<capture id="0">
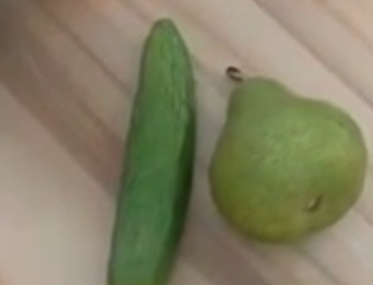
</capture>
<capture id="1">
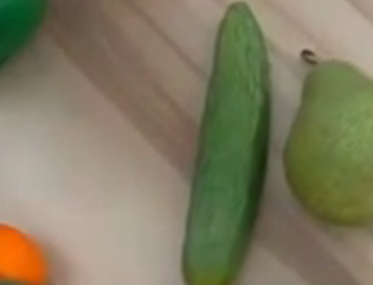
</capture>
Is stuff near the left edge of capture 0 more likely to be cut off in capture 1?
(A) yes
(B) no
B
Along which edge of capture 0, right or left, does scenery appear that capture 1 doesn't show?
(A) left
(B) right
B
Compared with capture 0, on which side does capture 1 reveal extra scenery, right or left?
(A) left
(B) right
A
